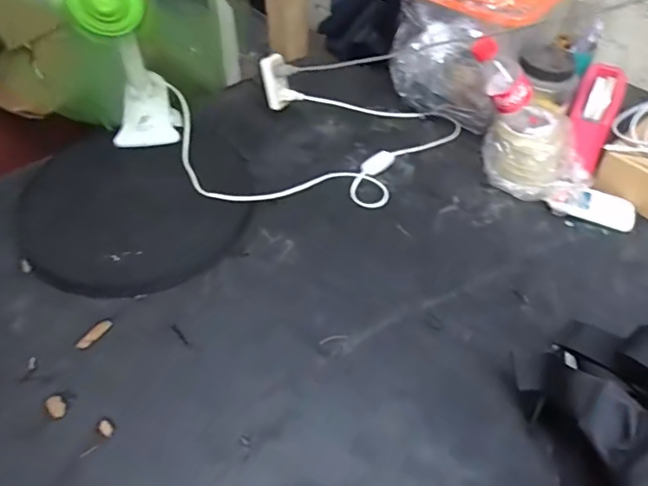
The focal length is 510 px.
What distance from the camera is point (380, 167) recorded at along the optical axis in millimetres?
759

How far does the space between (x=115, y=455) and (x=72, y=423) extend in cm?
5.6

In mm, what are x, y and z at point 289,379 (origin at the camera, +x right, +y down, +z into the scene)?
(-34, 141, 540)

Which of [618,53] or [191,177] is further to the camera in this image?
[618,53]

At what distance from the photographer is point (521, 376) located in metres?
0.470

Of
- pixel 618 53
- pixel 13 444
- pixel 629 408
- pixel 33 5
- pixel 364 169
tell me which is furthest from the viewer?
pixel 33 5

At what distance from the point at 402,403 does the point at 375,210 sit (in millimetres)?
282

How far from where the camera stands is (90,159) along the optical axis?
71.6cm

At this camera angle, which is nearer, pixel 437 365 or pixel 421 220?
pixel 437 365

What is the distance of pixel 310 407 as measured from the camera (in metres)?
0.519

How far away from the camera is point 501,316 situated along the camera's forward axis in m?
0.571

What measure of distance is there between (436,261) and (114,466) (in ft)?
1.318

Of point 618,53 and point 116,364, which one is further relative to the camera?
point 618,53

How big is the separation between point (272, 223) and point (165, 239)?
0.438 feet

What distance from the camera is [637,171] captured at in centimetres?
65.4

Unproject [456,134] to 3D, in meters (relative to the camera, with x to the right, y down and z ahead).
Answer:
(0.225, -0.184, 0.830)

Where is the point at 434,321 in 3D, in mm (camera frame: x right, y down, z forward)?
(128, 90, 579)

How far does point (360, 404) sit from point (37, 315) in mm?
363

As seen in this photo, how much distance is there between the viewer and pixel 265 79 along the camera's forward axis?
0.775m

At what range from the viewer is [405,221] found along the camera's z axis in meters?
0.691

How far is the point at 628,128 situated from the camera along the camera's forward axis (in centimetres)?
70.6

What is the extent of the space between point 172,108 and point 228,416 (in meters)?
0.476

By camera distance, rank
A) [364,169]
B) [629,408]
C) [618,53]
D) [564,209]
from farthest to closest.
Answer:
[618,53] → [364,169] → [564,209] → [629,408]
